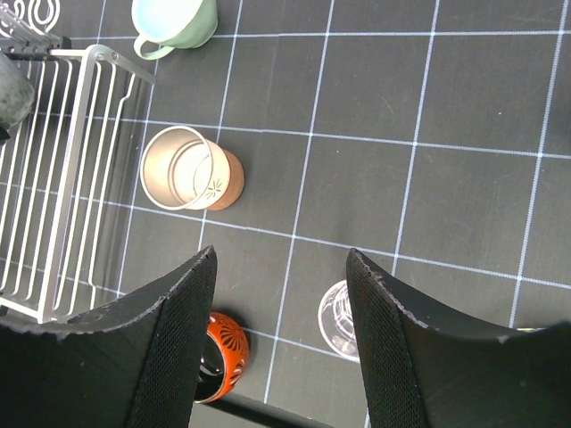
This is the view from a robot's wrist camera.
Should the mint green mug @ (183, 24) go down or up in the frame in order to reach the orange mug @ (227, 349)?
Down.
State which side of the image the orange mug @ (227, 349) should be moved toward to align with the gripper.
Right.
are the fingers sitting to the left of the mint green mug @ (183, 24)?
No.
